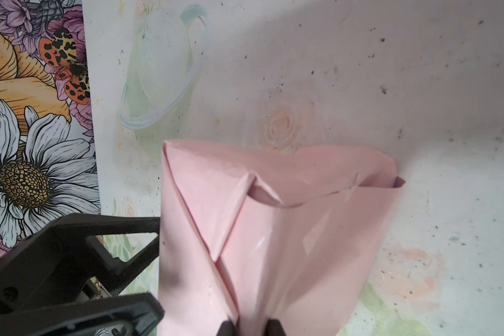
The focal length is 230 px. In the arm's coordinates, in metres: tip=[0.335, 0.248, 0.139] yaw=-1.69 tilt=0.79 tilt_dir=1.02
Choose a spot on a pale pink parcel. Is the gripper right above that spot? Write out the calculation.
Pale pink parcel: pixel (234, 203)
Spot straight below the gripper: (247, 334)
Gap right in the image: about -0.006 m
Gap up in the image: about 0.050 m
Image right, in the arm's axes = (cos(yaw), sin(yaw)) = (cos(-1.69), sin(-1.69)) = (-0.119, -0.993)
Image up, in the arm's axes = (-sin(yaw), cos(yaw)) = (0.993, -0.119)
Move = gap right * image right + gap up * image up = -0.006 * (-0.119, -0.993) + 0.050 * (0.993, -0.119) = (0.050, 0.000) m
Goal = tip + move = (0.335, 0.248) + (0.050, 0.000) = (0.385, 0.248) m
Distance to move = sqrt(0.050^2 + 0.000^2) = 0.050 m
Lined up (within 0.02 m)? 0.050 >= 0.02, so no
